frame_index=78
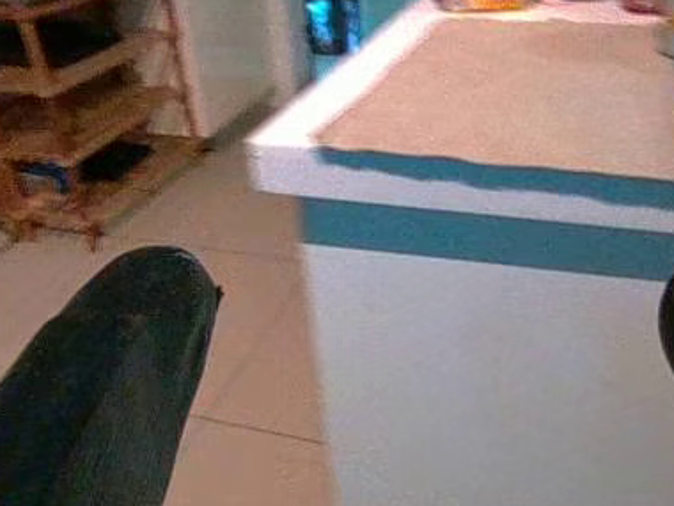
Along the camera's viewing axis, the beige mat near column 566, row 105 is 17.0 in out.
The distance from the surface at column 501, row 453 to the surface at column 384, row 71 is 10.9 in.
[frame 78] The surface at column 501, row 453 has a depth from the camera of 18.5 in.
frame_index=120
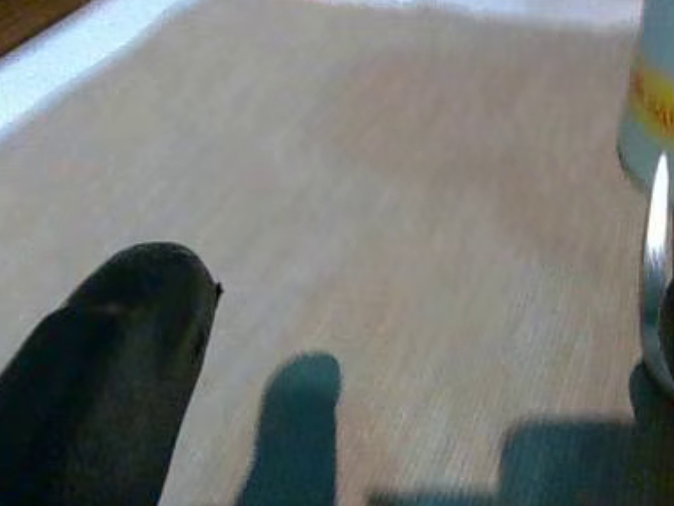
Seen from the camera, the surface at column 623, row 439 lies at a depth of 5.2 in.
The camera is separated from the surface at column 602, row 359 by 5.7 in.
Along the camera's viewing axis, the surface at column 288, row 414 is 5.8 in out.
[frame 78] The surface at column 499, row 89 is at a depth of 18.2 in.
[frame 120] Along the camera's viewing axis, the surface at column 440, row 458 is 5.3 in out.
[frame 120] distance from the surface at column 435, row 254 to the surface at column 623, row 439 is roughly 2.4 in
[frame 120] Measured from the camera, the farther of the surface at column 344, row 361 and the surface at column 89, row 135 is the surface at column 89, row 135.
